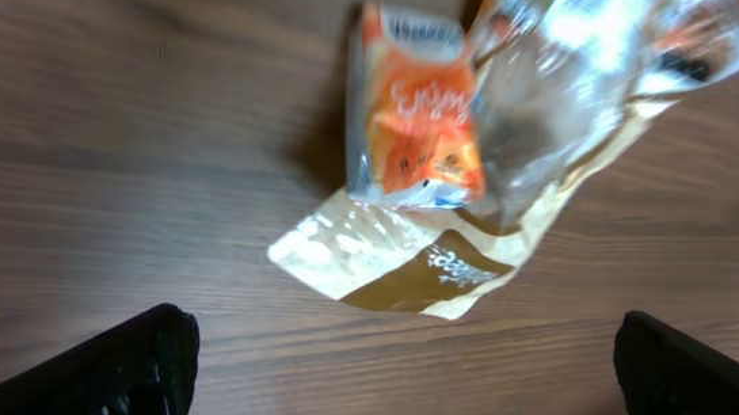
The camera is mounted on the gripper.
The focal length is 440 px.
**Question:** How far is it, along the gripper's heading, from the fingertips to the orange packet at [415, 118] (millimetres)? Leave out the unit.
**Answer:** 82

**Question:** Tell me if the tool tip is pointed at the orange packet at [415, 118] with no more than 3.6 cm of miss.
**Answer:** yes

